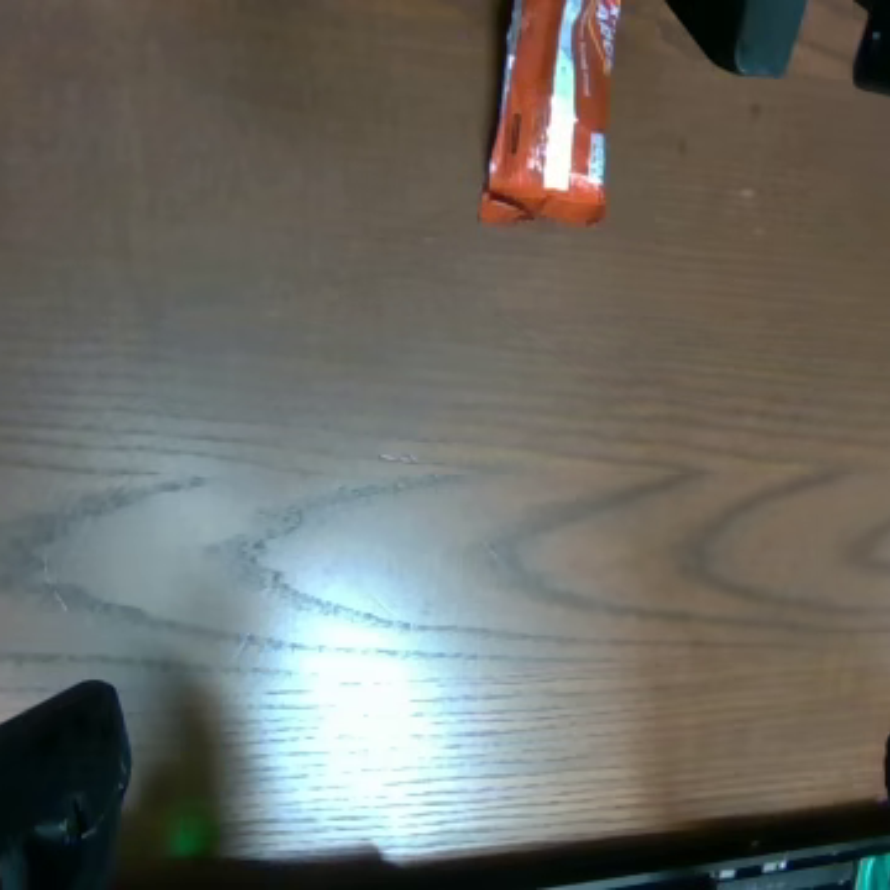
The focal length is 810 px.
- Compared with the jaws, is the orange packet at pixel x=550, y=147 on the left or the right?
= right
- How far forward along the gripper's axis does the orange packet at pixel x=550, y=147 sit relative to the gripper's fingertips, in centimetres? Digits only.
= 25.5
